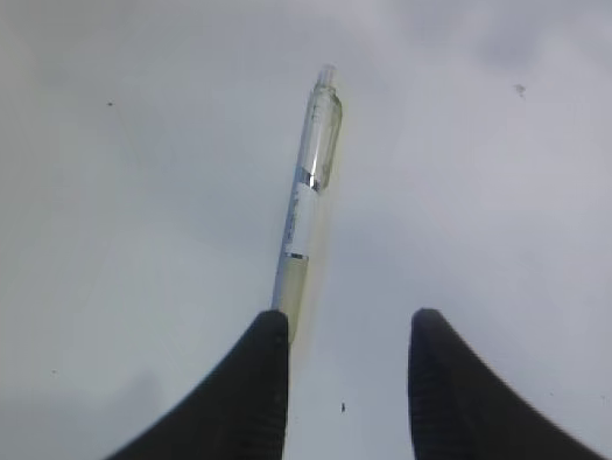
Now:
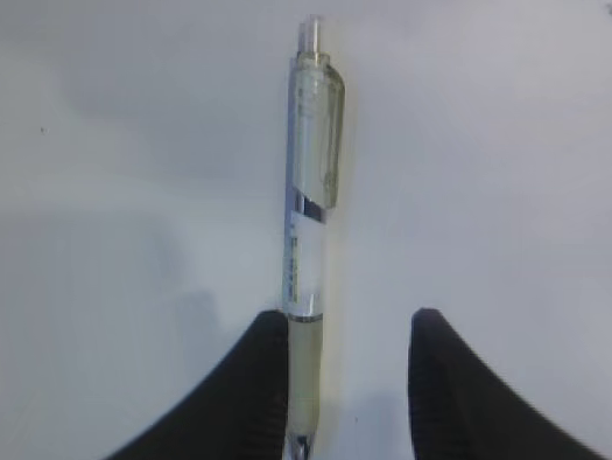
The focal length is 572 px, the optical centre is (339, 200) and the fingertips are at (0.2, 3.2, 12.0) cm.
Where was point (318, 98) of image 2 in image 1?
[326, 113]
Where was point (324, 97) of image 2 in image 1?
[329, 114]
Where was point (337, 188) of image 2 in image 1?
[329, 176]
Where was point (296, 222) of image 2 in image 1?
[300, 190]
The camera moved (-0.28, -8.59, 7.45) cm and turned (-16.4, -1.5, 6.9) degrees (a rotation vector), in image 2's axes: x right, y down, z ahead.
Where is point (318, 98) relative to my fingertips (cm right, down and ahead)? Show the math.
Same point in image 1: (326, 113)
Lens distortion: small
With the camera's turn undone = (326, 113) rotated by (16.4, 1.5, -6.9) degrees = (319, -65)
Disparity in y = -65 - 98 = -163 px
Pixels from centre = -65 - 200 = -265 px
Depth = (focal length × move down - pixels from centre × move ahead) / disparity = (572 × (-8.59) - (-265) × 7.45) / (-163) = (-4913.48 - (-1974.25)) / (-163) = -2939.23 / (-163) = 18.0 cm
Right of the camera = (x - centre x) × depth / focal length = (318 - 339) × 18.0 / 572 = -0.7 cm
Down from the camera = (y - centre y) × depth / focal length = (98 - 200) × 18.0 / 572 = -3.2 cm
From the fingertips = (right, down, depth) - fingertips = (-0.7, -3.2, 18.0) - (0.2, 3.2, 12.0) = (-0.9, -6.4, 6.0) cm
Would the fingertips close on that exact spot? no
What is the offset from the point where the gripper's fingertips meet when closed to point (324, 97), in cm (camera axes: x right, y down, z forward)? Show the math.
Same point in image 1: (329, 114)
Lens distortion: small
With the camera's turn undone = (329, 114) rotated by (16.4, 1.5, -6.9) degrees = (322, -64)
Disparity in y = -64 - 97 = -161 px
Pixels from centre = -64 - 200 = -264 px
Depth = (focal length × move down - pixels from centre × move ahead) / disparity = (572 × (-8.59) - (-264) × 7.45) / (-161) = (-4913.48 - (-1966.8)) / (-161) = -2946.68 / (-161) = 18.3 cm
Right of the camera = (x - centre x) × depth / focal length = (324 - 339) × 18.3 / 572 = -0.5 cm
Down from the camera = (y - centre y) × depth / focal length = (97 - 200) × 18.3 / 572 = -3.3 cm
From the fingertips = (right, down, depth) - fingertips = (-0.5, -3.3, 18.3) - (0.2, 3.2, 12.0) = (-0.7, -6.5, 6.3) cm
Would the fingertips close on that exact spot? no
